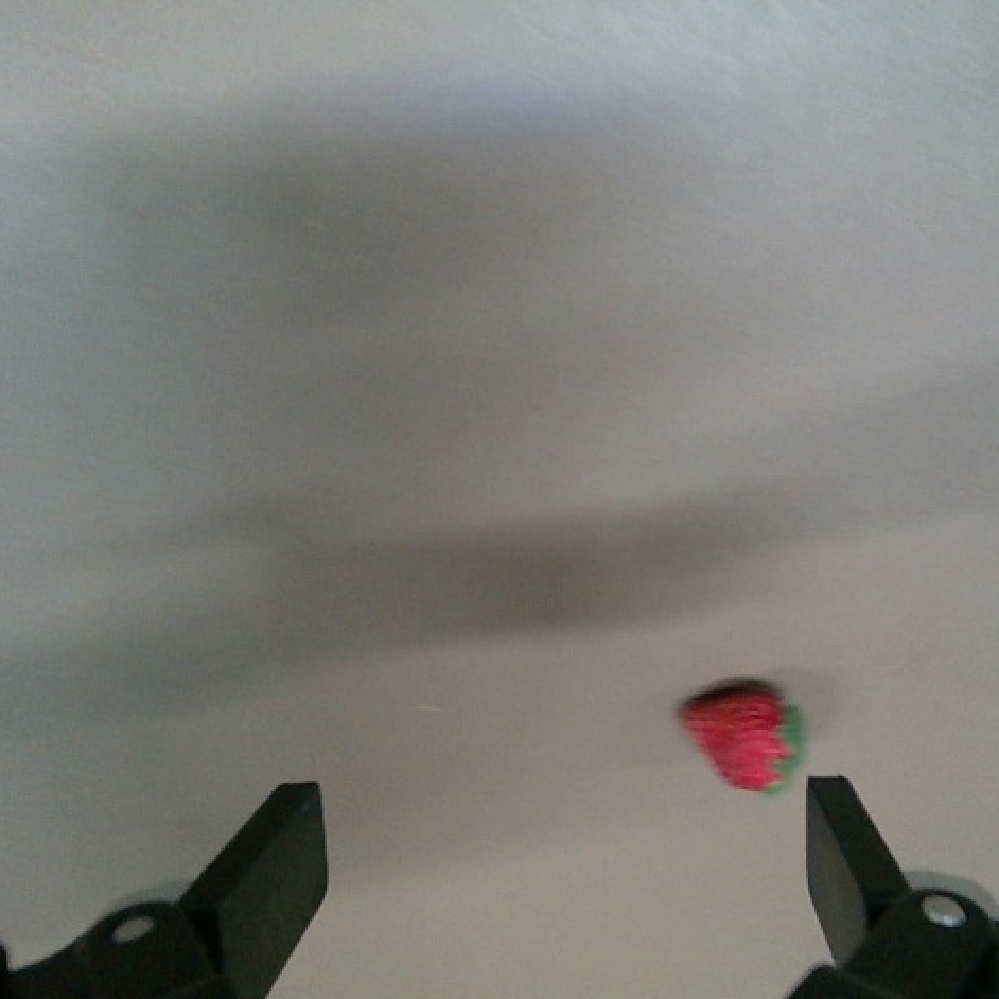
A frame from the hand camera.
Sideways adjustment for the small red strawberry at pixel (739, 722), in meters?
0.046 meters to the right

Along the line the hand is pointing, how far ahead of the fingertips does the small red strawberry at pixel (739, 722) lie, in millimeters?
76 millimeters

